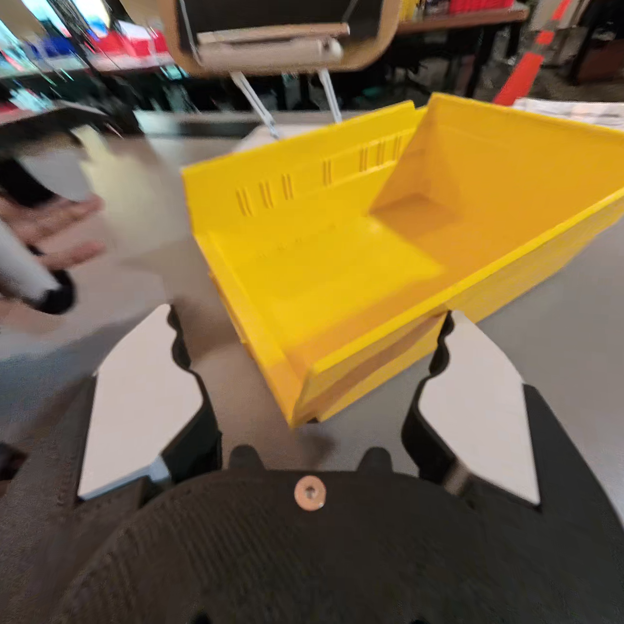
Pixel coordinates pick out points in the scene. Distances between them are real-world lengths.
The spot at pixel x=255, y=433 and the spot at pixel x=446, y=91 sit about 167 inches from each other.
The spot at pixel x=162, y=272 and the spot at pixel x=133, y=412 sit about 10 inches from each other.
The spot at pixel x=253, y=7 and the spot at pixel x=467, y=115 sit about 12 inches from each other.
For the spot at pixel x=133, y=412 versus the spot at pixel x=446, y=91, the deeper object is the spot at pixel x=446, y=91.
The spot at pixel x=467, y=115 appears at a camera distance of 10 inches.
